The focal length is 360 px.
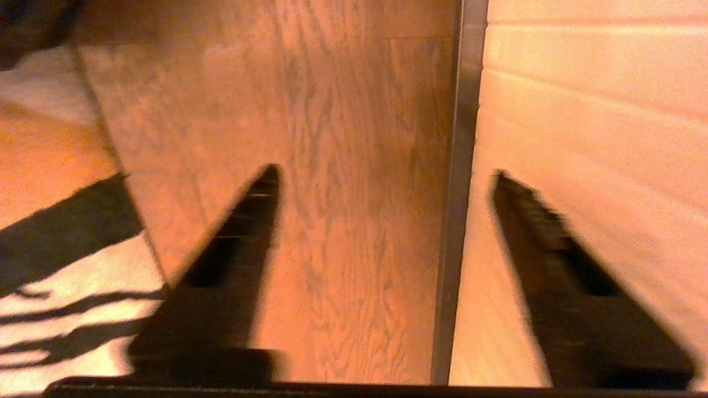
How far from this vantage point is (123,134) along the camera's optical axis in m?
0.443

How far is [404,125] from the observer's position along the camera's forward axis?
48.2 centimetres

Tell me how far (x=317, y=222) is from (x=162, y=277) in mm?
251

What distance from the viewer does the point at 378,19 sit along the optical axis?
0.422 meters

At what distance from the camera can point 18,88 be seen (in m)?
0.404

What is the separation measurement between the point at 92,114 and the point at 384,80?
361 mm

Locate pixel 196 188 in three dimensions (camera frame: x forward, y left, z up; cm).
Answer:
(48.5, 21.7, 1.7)

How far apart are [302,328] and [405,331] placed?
18.7cm

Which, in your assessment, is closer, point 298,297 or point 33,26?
point 33,26

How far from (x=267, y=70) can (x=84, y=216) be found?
0.324 m

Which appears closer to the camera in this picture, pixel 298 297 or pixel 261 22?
pixel 261 22

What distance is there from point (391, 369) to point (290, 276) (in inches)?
11.69

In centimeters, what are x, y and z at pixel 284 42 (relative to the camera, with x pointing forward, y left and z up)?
(42.1, 8.5, 18.8)

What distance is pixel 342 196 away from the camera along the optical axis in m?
0.517

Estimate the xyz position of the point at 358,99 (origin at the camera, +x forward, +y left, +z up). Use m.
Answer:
(0.460, -0.003, 0.131)

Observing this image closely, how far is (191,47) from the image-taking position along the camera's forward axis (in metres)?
0.412

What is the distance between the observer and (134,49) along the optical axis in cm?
40.6

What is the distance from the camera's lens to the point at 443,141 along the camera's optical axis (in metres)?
0.499

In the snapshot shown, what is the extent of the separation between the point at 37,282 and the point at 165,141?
0.991 ft

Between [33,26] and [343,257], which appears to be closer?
[33,26]

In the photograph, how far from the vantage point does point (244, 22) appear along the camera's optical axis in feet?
1.337
